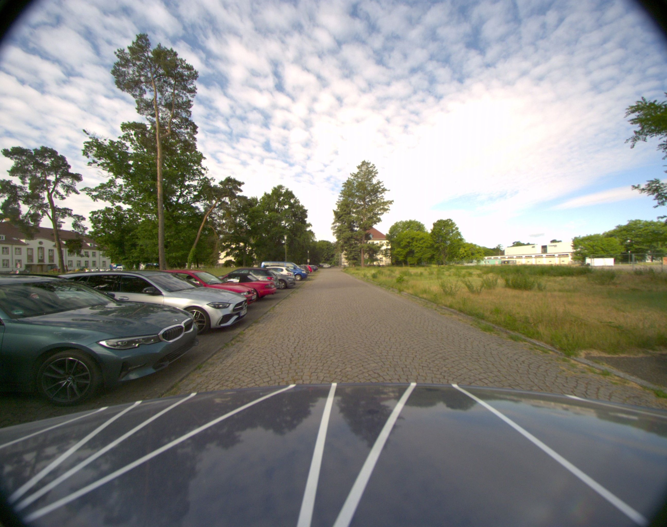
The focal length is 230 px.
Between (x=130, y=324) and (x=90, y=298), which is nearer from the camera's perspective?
(x=130, y=324)

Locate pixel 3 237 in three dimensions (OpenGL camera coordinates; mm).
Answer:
(-98956, 8601, -69991)

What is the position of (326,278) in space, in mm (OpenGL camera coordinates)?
(-928, -1445, -26460)

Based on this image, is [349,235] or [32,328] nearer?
[32,328]

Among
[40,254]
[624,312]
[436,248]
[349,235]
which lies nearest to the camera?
[624,312]

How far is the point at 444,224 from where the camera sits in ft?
173

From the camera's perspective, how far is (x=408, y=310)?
8281mm

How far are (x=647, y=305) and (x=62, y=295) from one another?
563 inches

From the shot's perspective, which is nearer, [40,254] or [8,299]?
[8,299]

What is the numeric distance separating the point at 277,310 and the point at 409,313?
15.9 feet

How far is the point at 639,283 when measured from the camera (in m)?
12.1

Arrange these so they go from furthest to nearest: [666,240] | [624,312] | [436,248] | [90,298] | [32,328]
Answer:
1. [436,248]
2. [624,312]
3. [666,240]
4. [90,298]
5. [32,328]

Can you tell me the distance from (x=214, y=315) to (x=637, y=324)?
390 inches

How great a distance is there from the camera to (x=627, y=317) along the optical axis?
6.25m

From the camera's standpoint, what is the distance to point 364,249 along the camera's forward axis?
63.2 meters

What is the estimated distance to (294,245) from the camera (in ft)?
240

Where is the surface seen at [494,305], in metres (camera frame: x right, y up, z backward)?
(5.91, -1.44, -8.66)

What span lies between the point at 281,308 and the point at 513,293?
10.7 m

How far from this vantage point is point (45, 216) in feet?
129

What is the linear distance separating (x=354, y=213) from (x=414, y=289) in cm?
5301

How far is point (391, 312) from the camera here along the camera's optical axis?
7974 millimetres

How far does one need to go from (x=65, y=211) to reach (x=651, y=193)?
6593 centimetres

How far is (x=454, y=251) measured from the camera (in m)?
51.4
